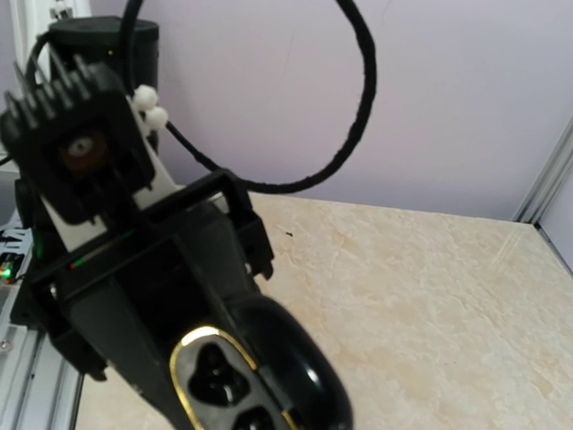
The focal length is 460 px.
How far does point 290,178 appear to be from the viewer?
0.732 meters

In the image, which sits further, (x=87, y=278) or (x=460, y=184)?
(x=460, y=184)

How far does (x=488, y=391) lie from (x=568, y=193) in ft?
1.569

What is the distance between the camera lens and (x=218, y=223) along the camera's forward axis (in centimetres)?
16.6

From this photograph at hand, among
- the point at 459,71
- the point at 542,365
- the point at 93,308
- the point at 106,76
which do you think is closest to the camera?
the point at 106,76

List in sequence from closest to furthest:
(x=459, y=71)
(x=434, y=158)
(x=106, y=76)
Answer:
(x=106, y=76), (x=459, y=71), (x=434, y=158)

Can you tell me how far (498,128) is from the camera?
71.9 centimetres

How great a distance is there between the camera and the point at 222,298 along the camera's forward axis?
0.147 m

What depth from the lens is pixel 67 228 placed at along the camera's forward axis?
171 mm

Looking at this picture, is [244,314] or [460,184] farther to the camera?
[460,184]

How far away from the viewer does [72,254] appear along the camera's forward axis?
17.1 cm

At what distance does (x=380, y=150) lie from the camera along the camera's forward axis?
0.720 meters

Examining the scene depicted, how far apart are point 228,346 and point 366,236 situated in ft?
1.771

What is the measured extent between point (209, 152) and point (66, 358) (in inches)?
21.02

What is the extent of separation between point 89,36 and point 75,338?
0.136 metres

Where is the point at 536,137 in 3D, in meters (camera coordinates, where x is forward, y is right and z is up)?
(0.740, 0.450, 0.138)

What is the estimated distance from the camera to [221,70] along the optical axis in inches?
23.77

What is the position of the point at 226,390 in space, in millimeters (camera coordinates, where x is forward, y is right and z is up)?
(122, -15, -49)

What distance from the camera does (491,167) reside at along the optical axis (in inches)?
30.32

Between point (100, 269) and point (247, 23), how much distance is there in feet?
1.605

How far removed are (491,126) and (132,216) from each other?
0.692 m

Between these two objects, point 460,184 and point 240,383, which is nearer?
point 240,383

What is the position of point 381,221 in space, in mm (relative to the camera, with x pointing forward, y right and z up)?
(689, 152, -10)
